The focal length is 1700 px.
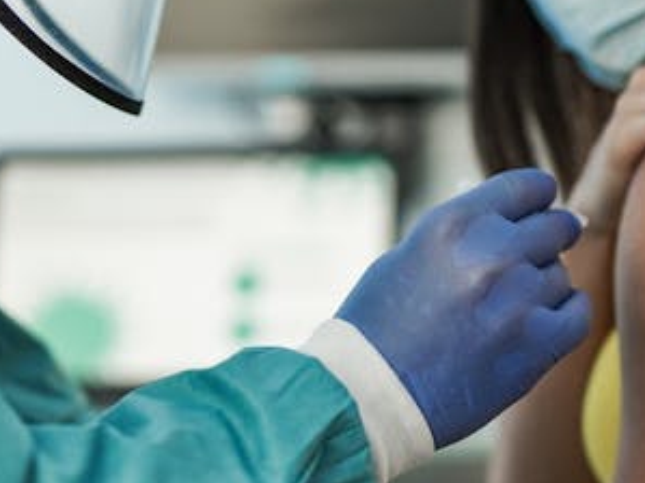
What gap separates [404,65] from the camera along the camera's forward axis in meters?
2.49

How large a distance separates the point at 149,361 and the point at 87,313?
0.40ft

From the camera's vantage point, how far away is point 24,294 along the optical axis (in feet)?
8.25

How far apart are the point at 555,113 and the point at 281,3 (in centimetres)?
90

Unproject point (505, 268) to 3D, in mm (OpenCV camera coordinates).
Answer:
(109, 16, 1007)

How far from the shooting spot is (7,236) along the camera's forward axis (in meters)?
2.55

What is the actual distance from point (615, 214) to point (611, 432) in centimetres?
17

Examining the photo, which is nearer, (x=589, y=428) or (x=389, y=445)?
(x=389, y=445)

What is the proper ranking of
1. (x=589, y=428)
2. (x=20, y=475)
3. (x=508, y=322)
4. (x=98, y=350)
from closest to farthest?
(x=20, y=475) → (x=508, y=322) → (x=589, y=428) → (x=98, y=350)

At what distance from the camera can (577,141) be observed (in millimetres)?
1696

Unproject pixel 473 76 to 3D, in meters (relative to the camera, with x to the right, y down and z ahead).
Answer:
(0.15, -0.17, 1.72)

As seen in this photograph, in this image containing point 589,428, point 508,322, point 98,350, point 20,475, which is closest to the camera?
point 20,475

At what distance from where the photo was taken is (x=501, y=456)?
159 centimetres

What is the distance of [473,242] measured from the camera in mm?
1013

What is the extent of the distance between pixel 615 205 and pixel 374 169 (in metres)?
1.23

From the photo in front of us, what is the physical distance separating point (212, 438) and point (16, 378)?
1.92 feet

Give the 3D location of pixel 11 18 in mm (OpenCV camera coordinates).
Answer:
(-196, -141, 1074)

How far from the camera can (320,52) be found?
8.23 feet

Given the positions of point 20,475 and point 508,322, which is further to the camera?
point 508,322

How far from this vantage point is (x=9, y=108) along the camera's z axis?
8.68ft

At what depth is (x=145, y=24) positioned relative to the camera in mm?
1243

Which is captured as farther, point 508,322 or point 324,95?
point 324,95

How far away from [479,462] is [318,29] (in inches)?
32.9
